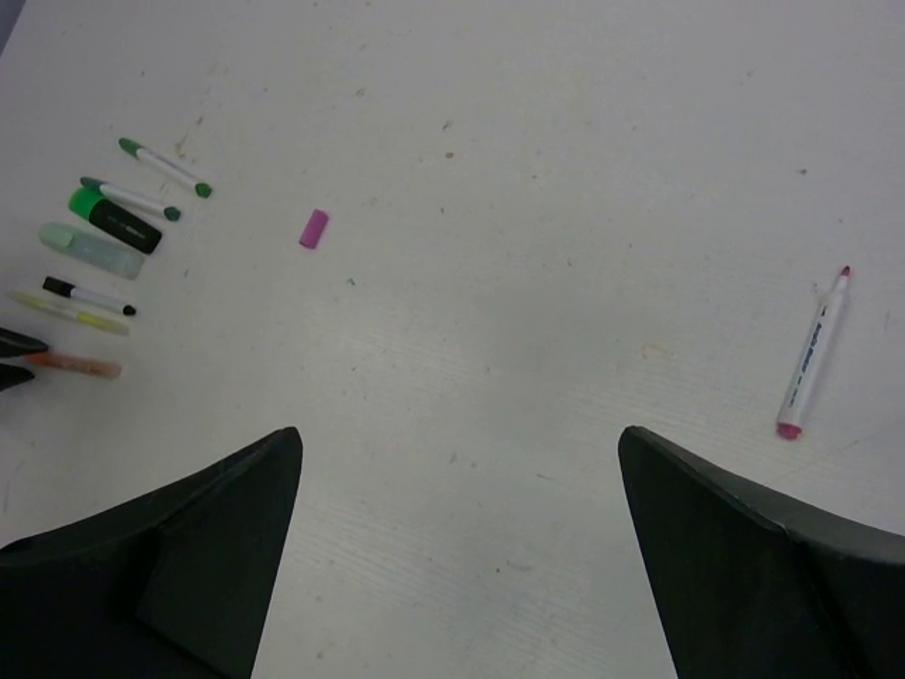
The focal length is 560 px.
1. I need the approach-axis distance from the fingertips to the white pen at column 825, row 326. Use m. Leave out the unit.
0.143
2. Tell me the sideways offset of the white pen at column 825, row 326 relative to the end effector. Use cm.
right: 22.0
